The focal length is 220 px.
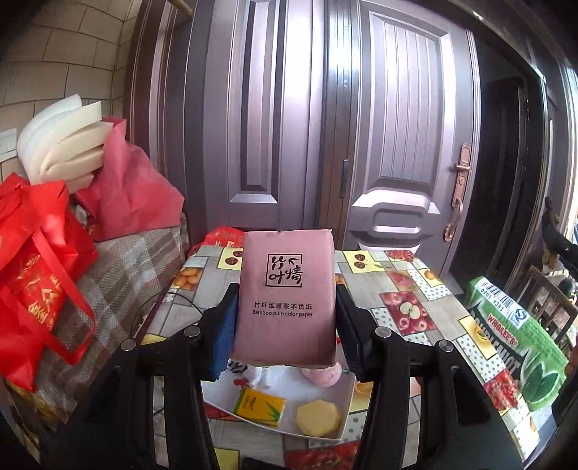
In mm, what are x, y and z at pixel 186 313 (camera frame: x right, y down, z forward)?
(-232, 179, 463)

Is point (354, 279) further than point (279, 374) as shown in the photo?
Yes

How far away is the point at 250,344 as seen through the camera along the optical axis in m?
0.093

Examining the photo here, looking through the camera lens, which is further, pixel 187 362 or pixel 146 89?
pixel 146 89

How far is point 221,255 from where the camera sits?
0.690 m

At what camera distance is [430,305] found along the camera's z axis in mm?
525

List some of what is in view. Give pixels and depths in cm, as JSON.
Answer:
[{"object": "yellow sponge", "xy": [318, 419], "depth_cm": 25.0}, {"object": "table", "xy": [415, 300], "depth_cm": 55.2}, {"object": "brown double door", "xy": [397, 144], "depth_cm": 84.1}, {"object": "pink tissue pack", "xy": [285, 274], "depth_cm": 10.7}, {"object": "pink plush", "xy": [323, 374], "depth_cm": 31.8}, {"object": "small yellow pack", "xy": [260, 404], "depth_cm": 26.8}]

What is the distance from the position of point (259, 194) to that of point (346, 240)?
18.21 inches

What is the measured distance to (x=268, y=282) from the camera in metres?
0.106

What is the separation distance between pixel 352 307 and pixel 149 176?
63.8 centimetres

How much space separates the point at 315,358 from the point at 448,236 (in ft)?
4.200

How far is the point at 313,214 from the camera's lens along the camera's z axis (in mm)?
938

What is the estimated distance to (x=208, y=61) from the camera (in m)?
0.685

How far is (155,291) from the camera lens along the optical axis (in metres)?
0.566

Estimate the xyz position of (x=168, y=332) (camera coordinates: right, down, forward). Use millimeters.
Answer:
(-254, 206, 400)

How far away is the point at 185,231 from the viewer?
75.3 cm

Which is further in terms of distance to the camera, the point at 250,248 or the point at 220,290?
the point at 220,290

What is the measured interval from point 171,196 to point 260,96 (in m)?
0.528
